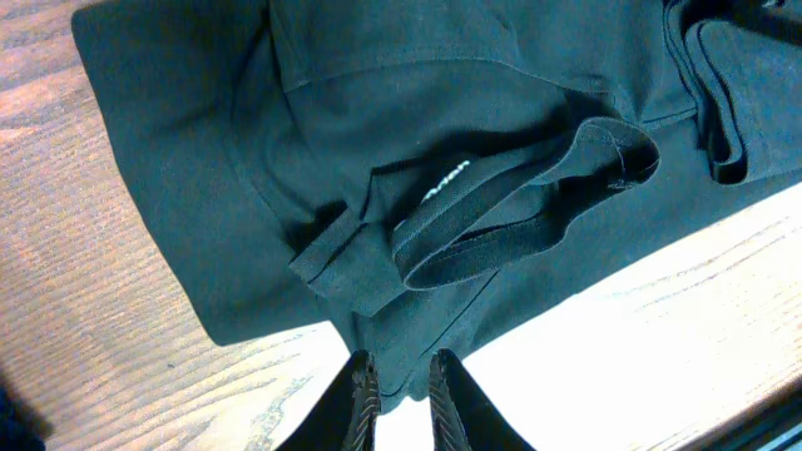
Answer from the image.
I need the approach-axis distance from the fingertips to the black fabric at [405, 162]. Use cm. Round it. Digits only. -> 13
